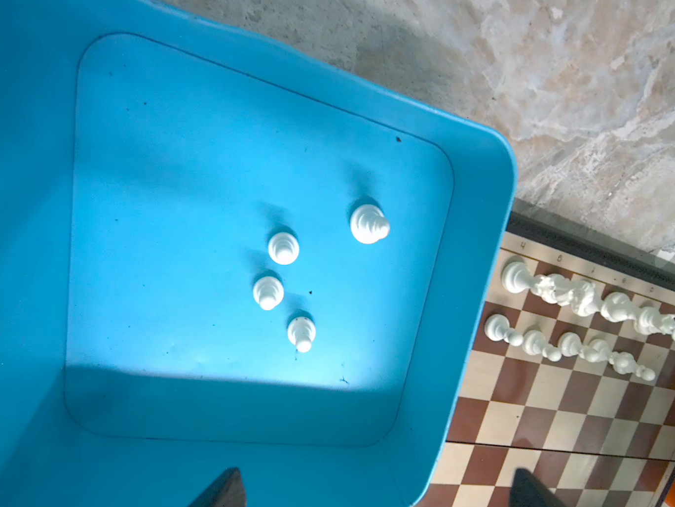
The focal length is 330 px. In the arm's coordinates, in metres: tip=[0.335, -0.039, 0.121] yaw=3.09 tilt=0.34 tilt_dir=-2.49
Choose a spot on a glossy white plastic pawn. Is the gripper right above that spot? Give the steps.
Glossy white plastic pawn: at (302, 330)
Where the gripper would land: (324, 338)
Gap right in the picture ≈ -0.012 m
Gap up in the picture ≈ 0.008 m
Picture right, in the arm's axes = (cos(yaw), sin(yaw)) = (cos(3.09), sin(3.09)) = (-0.999, 0.052)
Picture up, in the arm's axes = (-sin(yaw), cos(yaw)) = (-0.052, -0.999)
Move = gap right × picture right + gap up × picture up = -0.012 × (-0.999, 0.052) + 0.008 × (-0.052, -0.999) = (0.012, -0.009) m
Goal = tip + move = (0.335, -0.039) + (0.012, -0.009) = (0.347, -0.048) m
Length of the move = √(0.012² + (-0.009)²) = 0.015 m
Lined up (within 0.02 m)? 0.015 < 0.02, so yes
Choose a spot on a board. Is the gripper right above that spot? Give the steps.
Board: at (595, 427)
Where the gripper would land: (324, 338)
Gap right in the picture ≈ 0.209 m
Gap up in the picture ≈ -0.090 m
Picture right, in the arm's axes = (cos(yaw), sin(yaw)) = (cos(3.09), sin(3.09)) = (-0.999, 0.052)
Picture up, in the arm's axes = (-sin(yaw), cos(yaw)) = (-0.052, -0.999)
Move = gap right × picture right + gap up × picture up = 0.209 × (-0.999, 0.052) + (-0.090) × (-0.052, -0.999) = (-0.204, 0.101) m
Goal = tip + move = (0.335, -0.039) + (-0.204, 0.101) = (0.131, 0.062) m
Length of the move = √((-0.204)² + 0.101²) = 0.228 m
Lined up (within 0.02 m)? 0.228 ≥ 0.02, so no
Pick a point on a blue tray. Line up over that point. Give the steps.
Blue tray: at (161, 137)
Where the gripper would land: (324, 338)
Gap right in the picture ≈ -0.070 m
Gap up in the picture ≈ 0.100 m
Picture right, in the arm's axes = (cos(yaw), sin(yaw)) = (cos(3.09), sin(3.09)) = (-0.999, 0.052)
Picture up, in the arm's axes = (-sin(yaw), cos(yaw)) = (-0.052, -0.999)
Move = gap right × picture right + gap up × picture up = -0.070 × (-0.999, 0.052) + 0.100 × (-0.052, -0.999) = (0.065, -0.104) m
Goal = tip + move = (0.335, -0.039) + (0.065, -0.104) = (0.400, -0.143) m
Length of the move = √(0.065² + (-0.104)²) = 0.123 m
Lined up already (within 0.02 m)? 0.123 ≥ 0.02, so no
